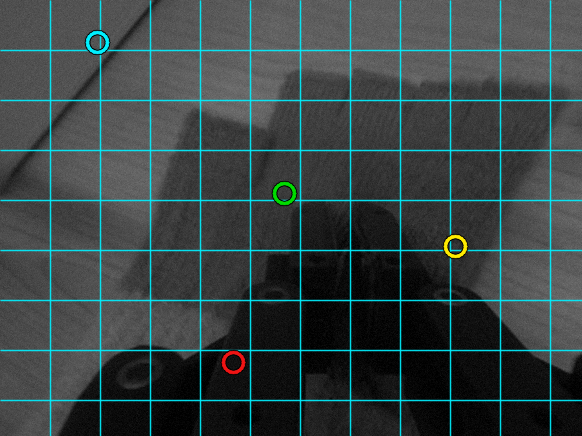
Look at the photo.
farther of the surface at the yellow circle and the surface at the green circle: The surface at the green circle
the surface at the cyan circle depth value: 17.9 cm
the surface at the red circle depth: 5.5 cm
